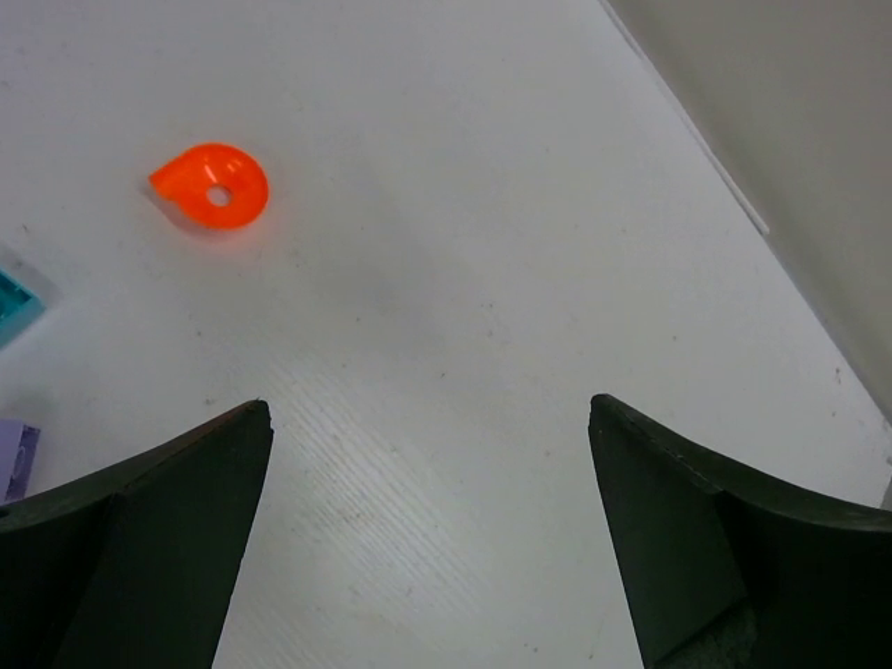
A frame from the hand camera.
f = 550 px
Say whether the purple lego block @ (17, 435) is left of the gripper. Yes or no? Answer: Yes.
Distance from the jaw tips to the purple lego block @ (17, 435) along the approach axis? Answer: 2.7 cm.
